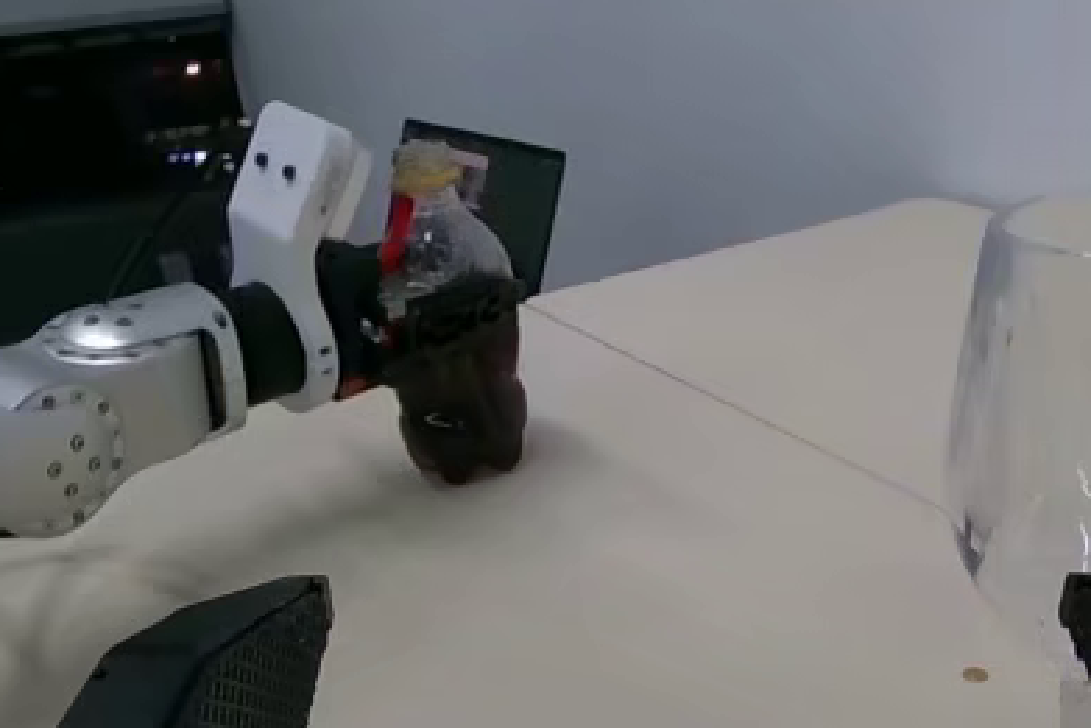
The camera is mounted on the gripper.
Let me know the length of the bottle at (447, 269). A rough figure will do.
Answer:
15 cm.
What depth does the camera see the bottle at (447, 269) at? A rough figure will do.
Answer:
47 cm.
